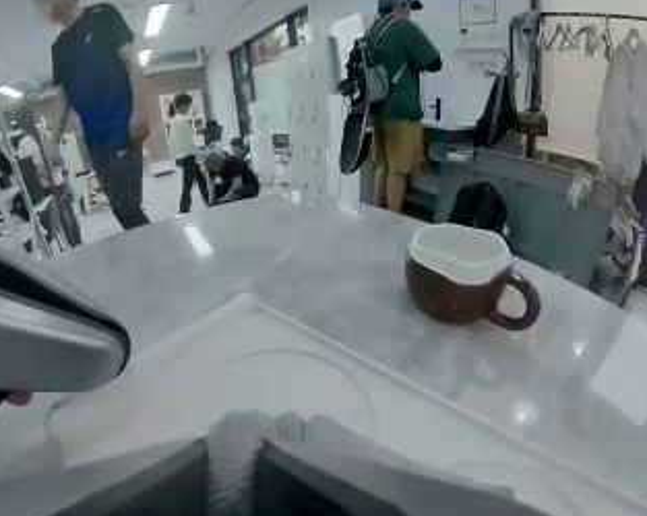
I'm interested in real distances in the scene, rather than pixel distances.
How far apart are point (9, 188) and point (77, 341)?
9.658 feet

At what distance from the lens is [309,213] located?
0.585 m

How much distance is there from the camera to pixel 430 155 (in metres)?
2.523

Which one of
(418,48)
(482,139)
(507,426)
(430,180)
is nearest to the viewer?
(507,426)

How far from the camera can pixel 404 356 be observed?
0.263 m

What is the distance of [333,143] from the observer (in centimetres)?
306.7

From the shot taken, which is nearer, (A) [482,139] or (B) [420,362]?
(B) [420,362]

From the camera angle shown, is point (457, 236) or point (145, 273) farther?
point (145, 273)

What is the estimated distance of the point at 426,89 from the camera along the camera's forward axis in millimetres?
2501

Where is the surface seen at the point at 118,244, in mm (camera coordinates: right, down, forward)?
(-361, -30, 480)

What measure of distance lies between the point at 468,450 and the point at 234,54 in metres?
6.171

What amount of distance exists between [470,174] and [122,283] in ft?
7.025

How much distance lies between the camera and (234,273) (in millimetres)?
382

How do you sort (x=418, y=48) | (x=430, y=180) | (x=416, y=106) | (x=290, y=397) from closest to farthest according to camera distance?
(x=290, y=397), (x=418, y=48), (x=416, y=106), (x=430, y=180)

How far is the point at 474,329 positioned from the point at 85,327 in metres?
0.311

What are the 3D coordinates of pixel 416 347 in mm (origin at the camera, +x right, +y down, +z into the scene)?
(82, 76, 272)

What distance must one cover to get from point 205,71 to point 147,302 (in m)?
5.951

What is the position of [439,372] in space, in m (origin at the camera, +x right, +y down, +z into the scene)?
(0.096, 0.089, 0.246)

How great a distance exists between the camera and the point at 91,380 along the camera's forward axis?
9.4 centimetres

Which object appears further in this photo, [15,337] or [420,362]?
[420,362]

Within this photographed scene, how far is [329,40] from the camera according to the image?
8.786 feet

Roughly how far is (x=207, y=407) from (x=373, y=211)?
1.648 ft

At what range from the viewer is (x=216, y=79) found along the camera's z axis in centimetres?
499.7
